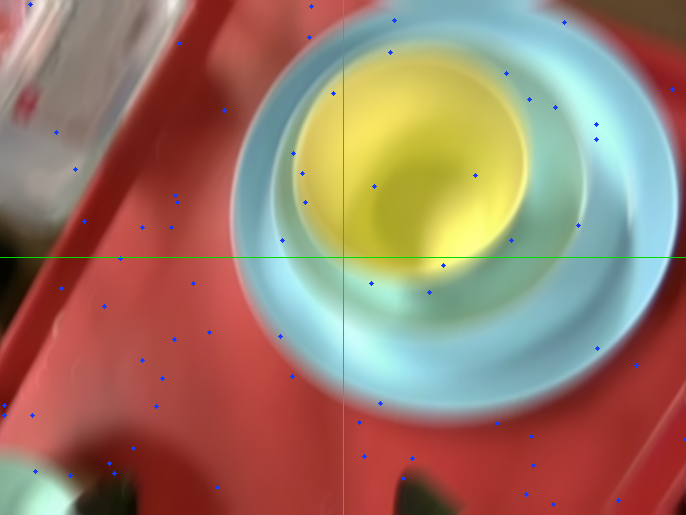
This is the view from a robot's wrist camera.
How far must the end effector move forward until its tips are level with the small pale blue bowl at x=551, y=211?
Looks like 146 mm.
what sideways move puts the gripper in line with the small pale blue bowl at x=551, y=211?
About 102 mm right.
